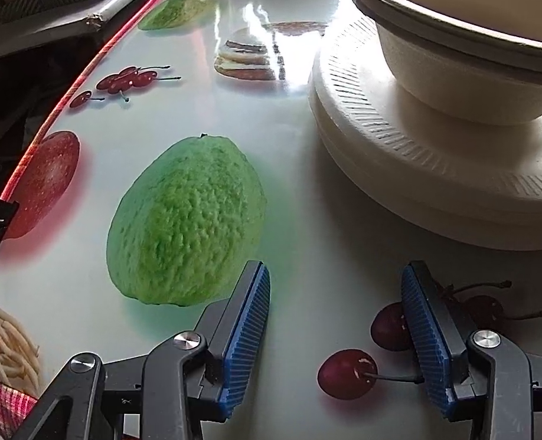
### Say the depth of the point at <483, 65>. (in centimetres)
9.3 centimetres.

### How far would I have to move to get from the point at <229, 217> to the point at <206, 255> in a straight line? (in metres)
0.020 metres.

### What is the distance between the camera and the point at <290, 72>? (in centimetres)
20.8 centimetres.

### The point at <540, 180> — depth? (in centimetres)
11.3 centimetres.

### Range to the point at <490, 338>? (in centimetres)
7.1 centimetres.

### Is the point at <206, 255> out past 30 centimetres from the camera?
No.

